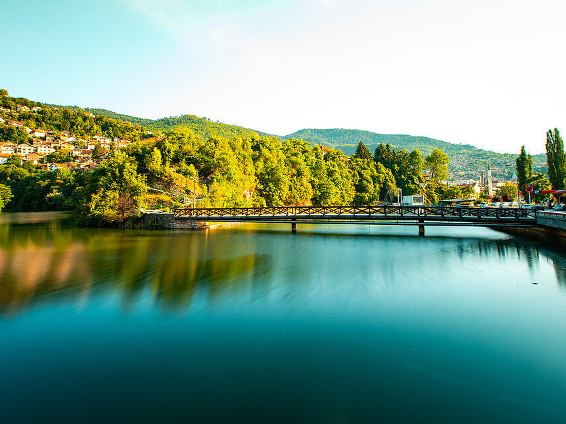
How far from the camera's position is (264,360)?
25.0 feet

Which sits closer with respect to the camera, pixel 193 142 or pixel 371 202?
pixel 193 142

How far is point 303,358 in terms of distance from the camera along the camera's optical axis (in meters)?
7.67

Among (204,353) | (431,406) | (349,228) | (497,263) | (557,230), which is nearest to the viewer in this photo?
(431,406)

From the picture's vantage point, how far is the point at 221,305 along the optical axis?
1131 centimetres

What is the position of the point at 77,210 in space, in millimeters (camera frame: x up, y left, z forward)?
(159, 22720, 39672)

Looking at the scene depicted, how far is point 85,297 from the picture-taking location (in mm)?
12205

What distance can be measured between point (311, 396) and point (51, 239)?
28348 mm

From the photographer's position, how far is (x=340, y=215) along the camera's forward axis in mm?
31984

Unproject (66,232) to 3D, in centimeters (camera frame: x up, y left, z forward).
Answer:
(-187, 1977, 3269)

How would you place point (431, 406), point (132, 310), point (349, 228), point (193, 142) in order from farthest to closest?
point (193, 142)
point (349, 228)
point (132, 310)
point (431, 406)

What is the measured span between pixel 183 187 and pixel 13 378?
113 feet

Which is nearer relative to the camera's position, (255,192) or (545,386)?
(545,386)

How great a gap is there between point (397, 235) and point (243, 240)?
478 inches

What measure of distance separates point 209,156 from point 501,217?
1218 inches

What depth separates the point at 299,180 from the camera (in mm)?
61556

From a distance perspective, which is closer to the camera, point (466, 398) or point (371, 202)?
point (466, 398)

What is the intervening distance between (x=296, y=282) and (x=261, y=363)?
6.71 meters

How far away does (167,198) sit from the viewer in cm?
3875

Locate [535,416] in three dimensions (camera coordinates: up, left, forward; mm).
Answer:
(-3155, -3888, 5725)

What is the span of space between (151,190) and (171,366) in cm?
3409

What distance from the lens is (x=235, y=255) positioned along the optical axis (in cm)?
2069

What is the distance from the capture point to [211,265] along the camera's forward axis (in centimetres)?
1763
